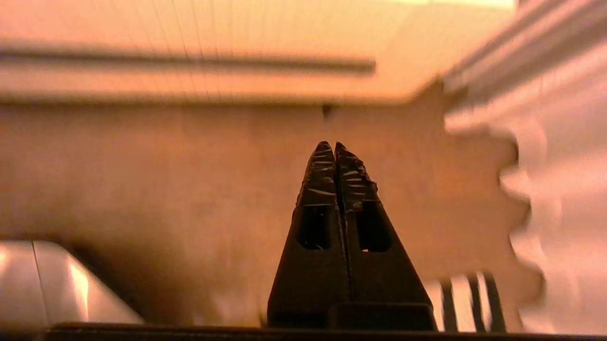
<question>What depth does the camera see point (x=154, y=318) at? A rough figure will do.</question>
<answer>Approx. 60 centimetres</answer>
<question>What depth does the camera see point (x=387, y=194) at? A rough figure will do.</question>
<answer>Approx. 75 centimetres</answer>
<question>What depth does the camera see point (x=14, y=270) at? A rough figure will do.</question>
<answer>Approx. 37 centimetres</answer>
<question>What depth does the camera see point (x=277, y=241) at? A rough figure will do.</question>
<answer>Approx. 68 centimetres</answer>
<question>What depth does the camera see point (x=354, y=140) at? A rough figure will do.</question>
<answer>Approx. 76 centimetres</answer>
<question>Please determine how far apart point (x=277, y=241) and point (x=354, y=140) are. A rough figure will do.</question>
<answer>Approx. 31 centimetres</answer>
